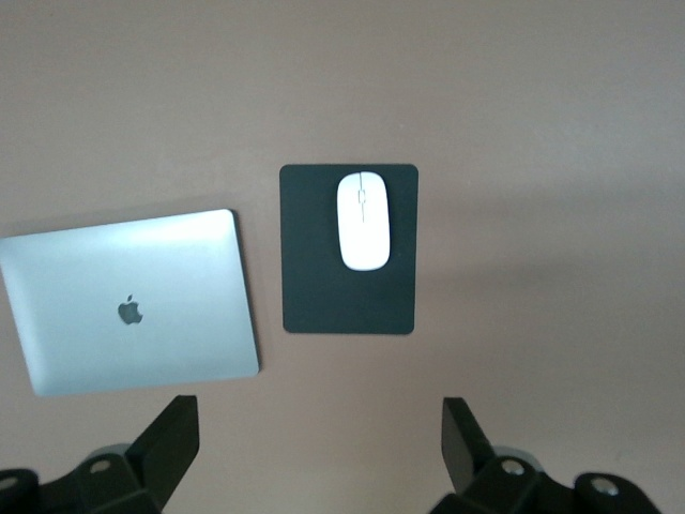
Operator: I'm about to grab the mouse. How wide is it? Round it. Reply in plain English.
Robot: Something like 6 centimetres.
Operator: In three-dimensional space, how far apart are the mouse near (362, 193) and the silver laptop near (134, 304)? Round it. Reply in plain English.
Robot: That's roughly 32 centimetres.
Operator: How long does the mouse measure from end to end? Round it. Reply in plain English.
Robot: Probably 11 centimetres.
